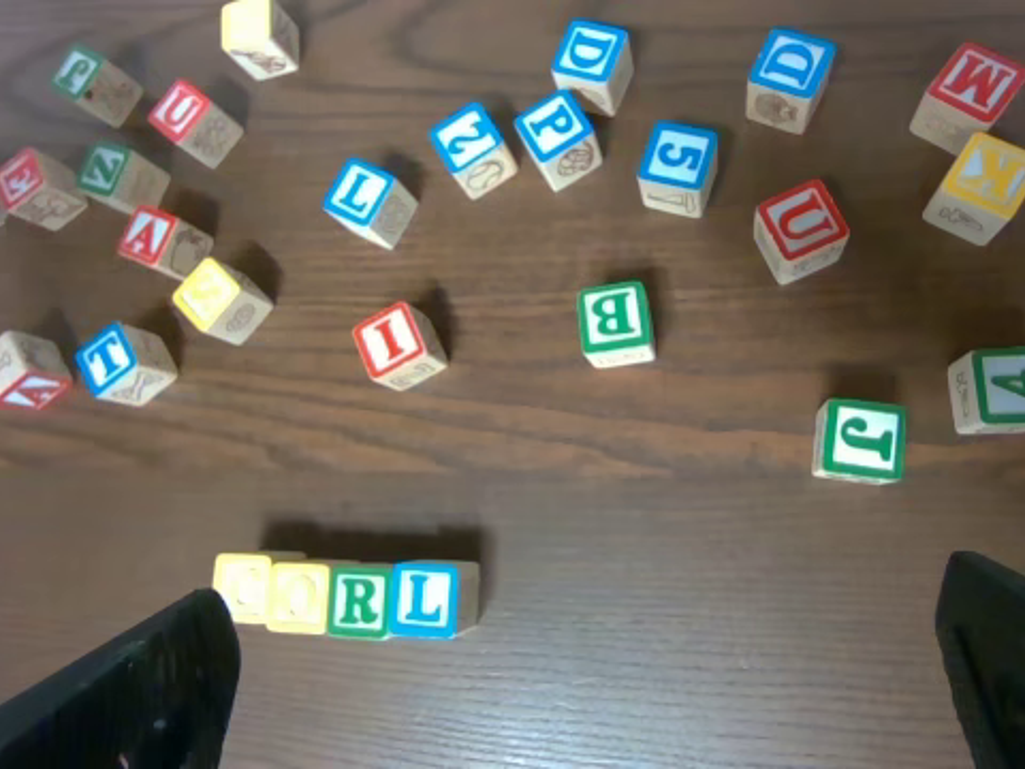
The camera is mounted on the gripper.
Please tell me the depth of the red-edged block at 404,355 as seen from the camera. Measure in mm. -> 323mm
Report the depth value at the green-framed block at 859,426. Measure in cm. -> 27.5cm
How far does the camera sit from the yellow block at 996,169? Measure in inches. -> 11.2in
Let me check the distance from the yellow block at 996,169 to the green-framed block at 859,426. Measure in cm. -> 12.2cm
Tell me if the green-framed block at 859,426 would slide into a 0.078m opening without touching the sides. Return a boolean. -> True
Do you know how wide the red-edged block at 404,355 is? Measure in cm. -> 3.5cm
